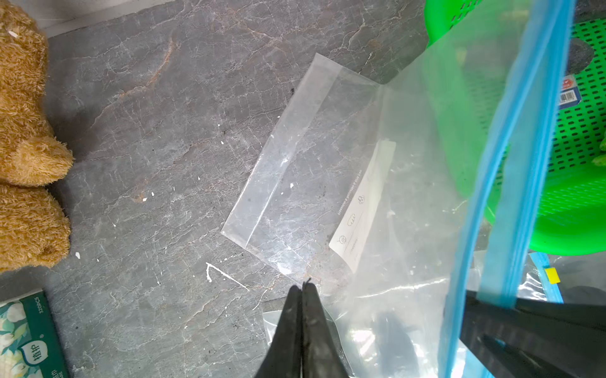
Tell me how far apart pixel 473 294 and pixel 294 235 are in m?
0.206

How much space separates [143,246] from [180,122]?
6.91 inches

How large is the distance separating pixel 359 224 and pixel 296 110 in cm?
16.6

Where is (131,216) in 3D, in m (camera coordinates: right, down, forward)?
(-0.248, 0.049, 0.307)

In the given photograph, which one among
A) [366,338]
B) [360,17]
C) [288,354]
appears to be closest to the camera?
[288,354]

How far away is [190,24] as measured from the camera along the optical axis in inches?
12.38

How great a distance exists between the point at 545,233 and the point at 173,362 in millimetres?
431

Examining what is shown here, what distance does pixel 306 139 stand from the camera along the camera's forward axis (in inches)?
11.25

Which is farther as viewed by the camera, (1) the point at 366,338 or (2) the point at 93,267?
(2) the point at 93,267

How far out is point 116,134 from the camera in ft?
1.040

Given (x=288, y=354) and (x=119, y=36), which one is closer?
(x=288, y=354)

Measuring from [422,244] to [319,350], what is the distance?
0.249 m

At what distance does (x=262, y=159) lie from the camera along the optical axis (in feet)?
0.954

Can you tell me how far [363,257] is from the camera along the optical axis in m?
0.269

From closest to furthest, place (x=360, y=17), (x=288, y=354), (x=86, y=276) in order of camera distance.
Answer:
(x=288, y=354)
(x=360, y=17)
(x=86, y=276)

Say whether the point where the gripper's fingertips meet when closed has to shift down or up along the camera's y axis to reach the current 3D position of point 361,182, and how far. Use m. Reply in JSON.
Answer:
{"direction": "up", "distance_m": 0.048}

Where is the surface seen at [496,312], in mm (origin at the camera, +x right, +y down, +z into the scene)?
(76, 48, 82)

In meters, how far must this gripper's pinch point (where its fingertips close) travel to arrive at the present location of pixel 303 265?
0.189

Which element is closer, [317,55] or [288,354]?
[288,354]

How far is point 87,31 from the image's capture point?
33.3cm

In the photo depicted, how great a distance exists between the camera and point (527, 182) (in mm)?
80

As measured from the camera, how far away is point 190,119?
0.306m

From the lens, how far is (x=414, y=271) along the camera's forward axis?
261 millimetres

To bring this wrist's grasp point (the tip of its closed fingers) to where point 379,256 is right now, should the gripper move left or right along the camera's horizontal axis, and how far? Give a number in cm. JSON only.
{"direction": "right", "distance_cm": 9.7}

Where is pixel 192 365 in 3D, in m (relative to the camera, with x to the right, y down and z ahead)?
(-0.147, 0.233, 0.284)

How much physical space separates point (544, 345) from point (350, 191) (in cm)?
21.0

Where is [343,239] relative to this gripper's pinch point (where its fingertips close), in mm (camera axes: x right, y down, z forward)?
(54, 21, 177)
